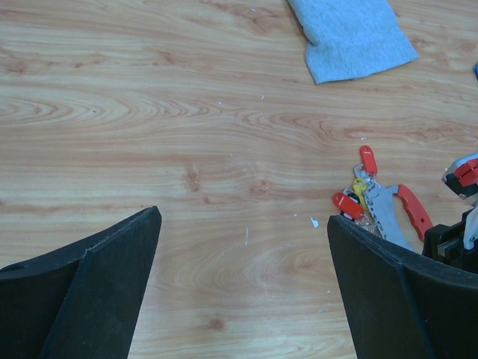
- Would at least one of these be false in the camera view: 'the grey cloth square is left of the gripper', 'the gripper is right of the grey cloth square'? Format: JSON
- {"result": "yes"}
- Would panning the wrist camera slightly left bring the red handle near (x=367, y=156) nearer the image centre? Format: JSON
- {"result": "no"}
